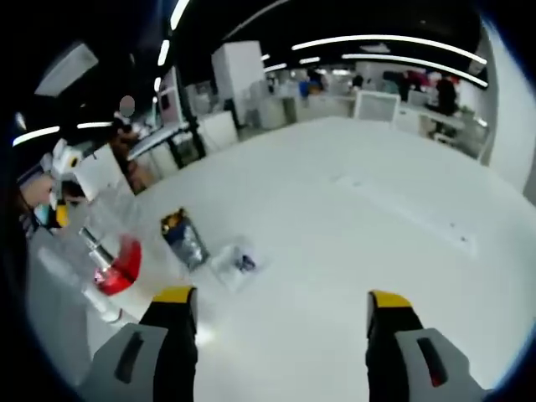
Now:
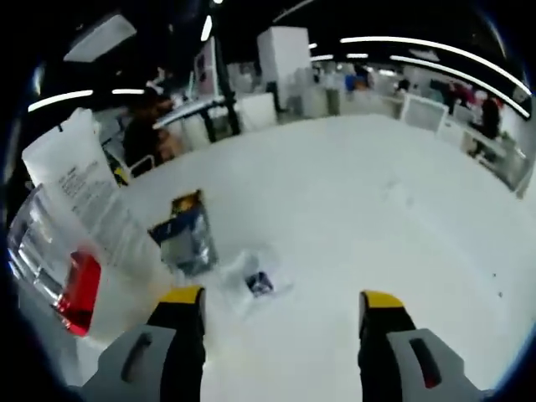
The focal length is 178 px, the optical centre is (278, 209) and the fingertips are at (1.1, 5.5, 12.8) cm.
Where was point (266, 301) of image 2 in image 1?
[251, 276]
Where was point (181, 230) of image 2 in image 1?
[174, 241]
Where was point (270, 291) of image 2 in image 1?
[253, 268]
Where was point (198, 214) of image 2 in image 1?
[185, 227]
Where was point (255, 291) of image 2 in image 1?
[241, 269]
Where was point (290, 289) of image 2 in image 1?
[268, 265]
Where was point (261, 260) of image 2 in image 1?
[242, 249]
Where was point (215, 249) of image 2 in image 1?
[206, 248]
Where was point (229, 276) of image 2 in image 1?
[219, 264]
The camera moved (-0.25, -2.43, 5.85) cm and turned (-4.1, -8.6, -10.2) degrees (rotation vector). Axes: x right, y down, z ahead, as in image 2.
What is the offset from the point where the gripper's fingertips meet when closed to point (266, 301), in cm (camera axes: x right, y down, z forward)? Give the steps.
Same point in image 1: (251, 276)
Lens distortion: too large to triangulate
Depth ≈ 14.3 cm
Right of the camera ≈ -1.1 cm
Down from the camera ≈ 8.1 cm
From the fingertips = (right, down, depth) - fingertips = (-1.1, 8.1, 14.3) - (1.1, 5.5, 12.8) = (-2.2, 2.6, 1.5) cm
Between the fingers? no
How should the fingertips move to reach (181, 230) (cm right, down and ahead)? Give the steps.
Same point in image 1: (174, 241)
Lens distortion: too large to triangulate
Depth ≈ 21.7 cm
Right of the camera ≈ -13.4 cm
Down from the camera ≈ 2.9 cm
From the fingertips = (right, down, depth) - fingertips = (-13.4, 2.9, 21.7) - (1.1, 5.5, 12.8) = (-14.5, -2.6, 8.9) cm
Between the fingers? no
